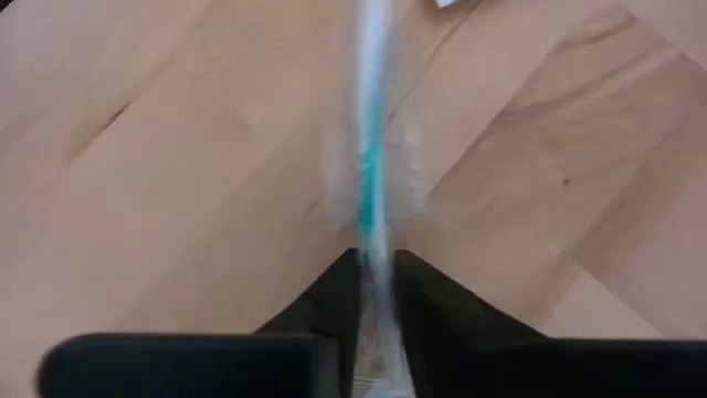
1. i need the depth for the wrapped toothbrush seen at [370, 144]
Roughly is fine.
Maybe 11 cm.
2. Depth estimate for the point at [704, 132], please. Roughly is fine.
The depth is 11 cm.
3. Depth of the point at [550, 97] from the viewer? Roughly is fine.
Maybe 11 cm.
